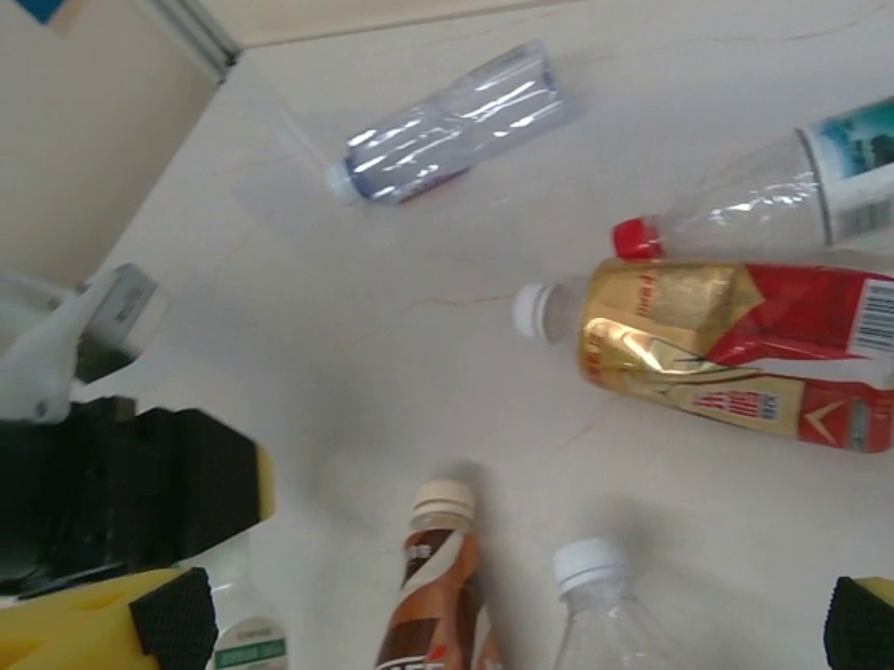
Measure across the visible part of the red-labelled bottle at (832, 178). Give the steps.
True span: about 5.5 cm
Endpoints: (813, 125), (854, 237)
Span in the image = sqrt((854 - 813)^2 + (237 - 125)^2) = 119 px
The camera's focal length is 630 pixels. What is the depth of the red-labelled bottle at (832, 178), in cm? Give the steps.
Depth = focal length * true span / span in the image = 630 * 5.5 / 119 = 29.1 cm
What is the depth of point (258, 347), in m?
0.47
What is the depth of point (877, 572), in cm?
25.6
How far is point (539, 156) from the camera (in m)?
0.44
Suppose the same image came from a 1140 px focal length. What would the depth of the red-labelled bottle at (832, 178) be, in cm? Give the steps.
Depth = focal length * true span / span in the image = 1140 * 5.5 / 119 = 52.7 cm
